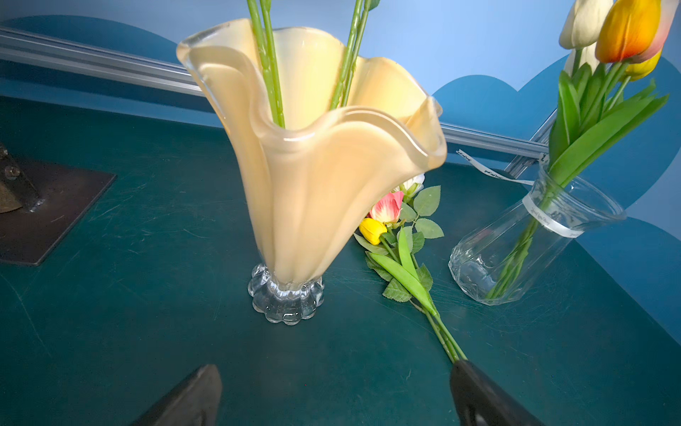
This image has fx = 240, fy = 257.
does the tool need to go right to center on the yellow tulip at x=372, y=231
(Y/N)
Y
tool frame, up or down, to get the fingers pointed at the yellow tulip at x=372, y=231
down
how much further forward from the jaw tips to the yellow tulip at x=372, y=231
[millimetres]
242 millimetres
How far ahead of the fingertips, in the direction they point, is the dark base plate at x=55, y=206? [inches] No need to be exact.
7 inches
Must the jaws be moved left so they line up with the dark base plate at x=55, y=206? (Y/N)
Y
